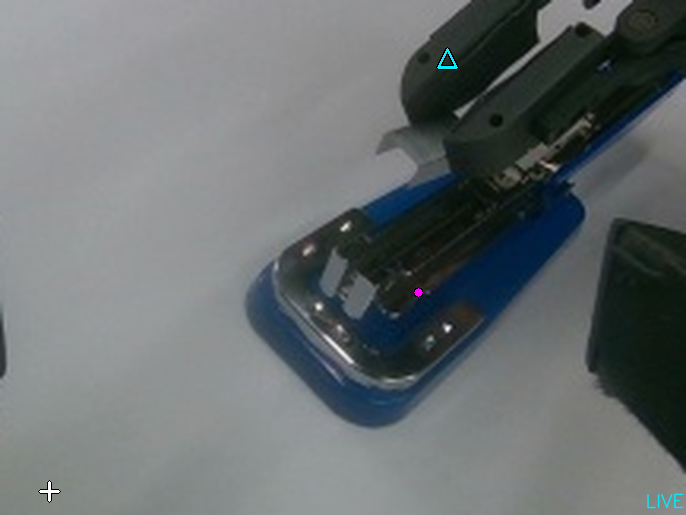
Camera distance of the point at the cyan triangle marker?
About 16 centimetres
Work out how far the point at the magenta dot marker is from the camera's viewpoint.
About 20 centimetres
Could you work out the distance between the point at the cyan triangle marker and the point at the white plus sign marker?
About 14 centimetres
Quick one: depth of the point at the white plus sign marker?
About 16 centimetres
